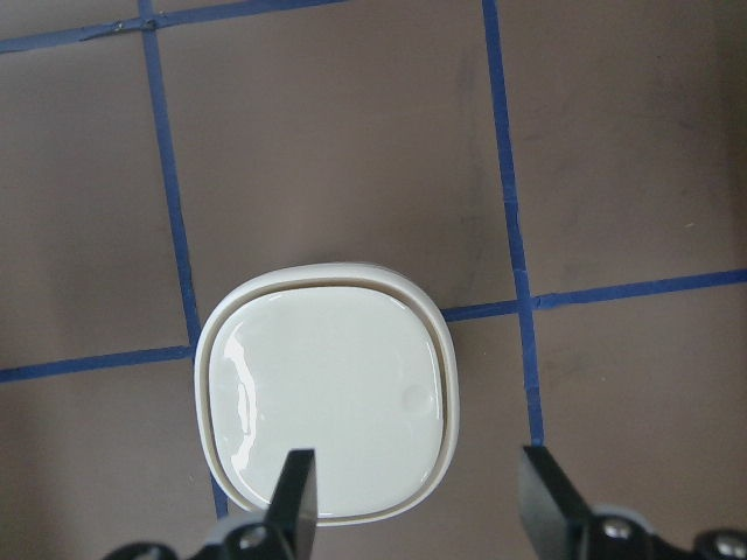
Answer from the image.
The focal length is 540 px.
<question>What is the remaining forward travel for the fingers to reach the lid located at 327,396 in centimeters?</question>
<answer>10.6 cm</answer>
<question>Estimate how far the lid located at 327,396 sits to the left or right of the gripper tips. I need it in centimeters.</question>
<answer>left by 3.7 cm</answer>
